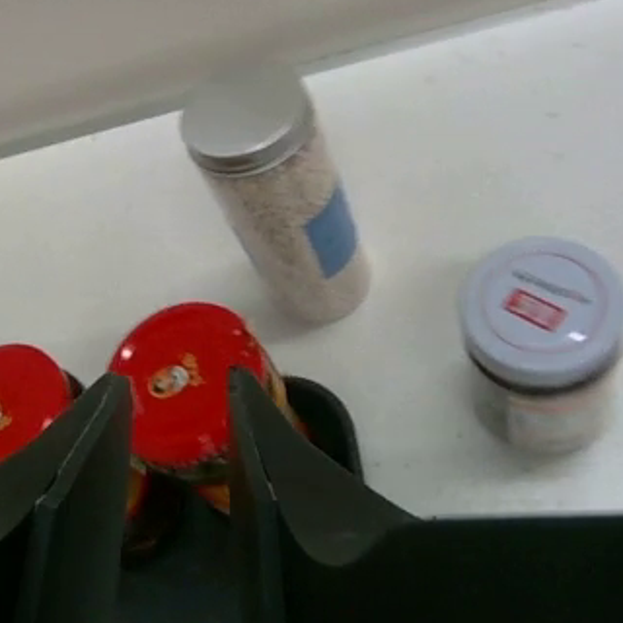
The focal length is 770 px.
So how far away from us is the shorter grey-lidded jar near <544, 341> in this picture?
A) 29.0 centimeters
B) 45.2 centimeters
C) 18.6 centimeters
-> A
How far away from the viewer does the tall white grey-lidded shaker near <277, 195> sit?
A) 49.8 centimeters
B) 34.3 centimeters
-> B
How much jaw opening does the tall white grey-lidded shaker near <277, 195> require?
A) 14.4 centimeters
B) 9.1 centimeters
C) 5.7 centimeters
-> C
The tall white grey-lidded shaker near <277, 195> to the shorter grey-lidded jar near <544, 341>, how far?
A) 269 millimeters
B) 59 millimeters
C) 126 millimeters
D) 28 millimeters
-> C
